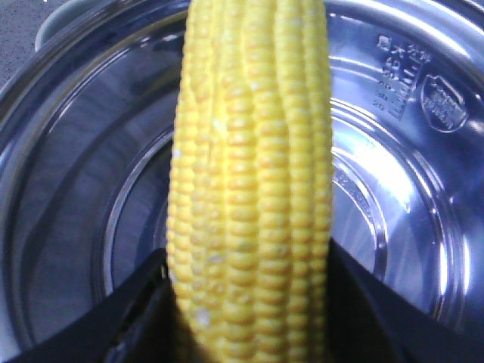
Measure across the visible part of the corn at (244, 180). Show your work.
Actual size ≈ 4.4 cm
Opposite edges: (171, 178), (331, 183)
Apparent size = √((331 − 171)² + (183 − 178)²) = 160 px
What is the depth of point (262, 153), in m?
0.09
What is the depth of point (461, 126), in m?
0.17
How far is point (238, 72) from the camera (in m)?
0.10
